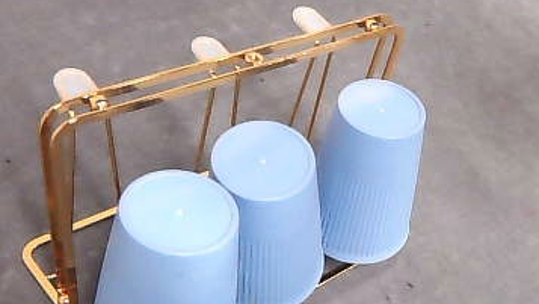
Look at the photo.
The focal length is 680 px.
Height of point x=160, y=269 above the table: 140 millimetres
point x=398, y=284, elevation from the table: 0 millimetres
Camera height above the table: 428 millimetres
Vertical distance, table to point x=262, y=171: 149 millimetres
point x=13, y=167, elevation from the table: 0 millimetres
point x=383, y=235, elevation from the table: 66 millimetres
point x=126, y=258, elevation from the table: 134 millimetres
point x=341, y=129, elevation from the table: 139 millimetres
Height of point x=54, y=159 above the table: 153 millimetres
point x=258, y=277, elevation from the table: 83 millimetres
